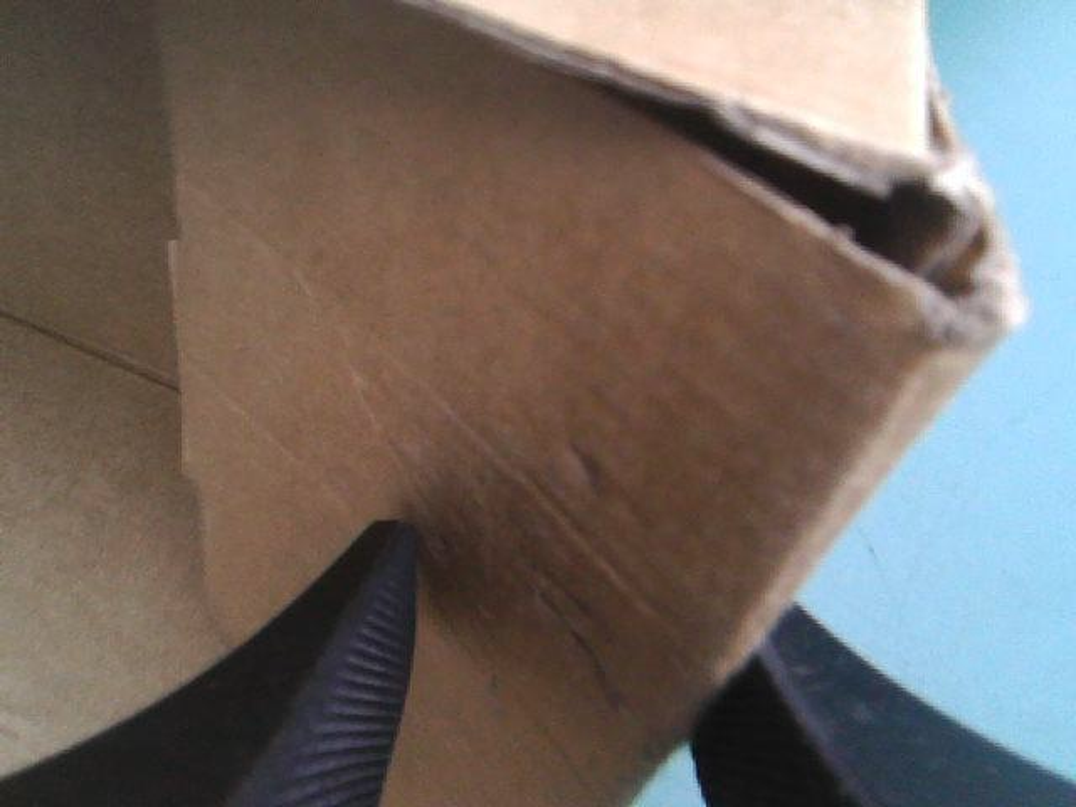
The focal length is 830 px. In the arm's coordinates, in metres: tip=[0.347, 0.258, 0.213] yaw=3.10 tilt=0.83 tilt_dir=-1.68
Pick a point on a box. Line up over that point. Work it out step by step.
Box: pixel (555, 337)
Where the gripper would land: (545, 582)
Gap right in the picture ≈ -0.004 m
Gap up in the picture ≈ 0.018 m
Picture right, in the arm's axes = (cos(yaw), sin(yaw)) = (cos(3.10), sin(3.10)) = (-0.999, 0.042)
Picture up, in the arm's axes = (-sin(yaw), cos(yaw)) = (-0.042, -0.999)
Move = gap right * picture right + gap up * picture up = -0.004 * (-0.999, 0.042) + 0.018 * (-0.042, -0.999) = (0.003, -0.018) m
Goal = tip + move = (0.347, 0.258) + (0.003, -0.018) = (0.350, 0.240) m
Length of the move = sqrt(0.003^2 + (-0.018)^2) = 0.018 m
Already lined up (within 0.02 m)? 0.018 < 0.02, so yes
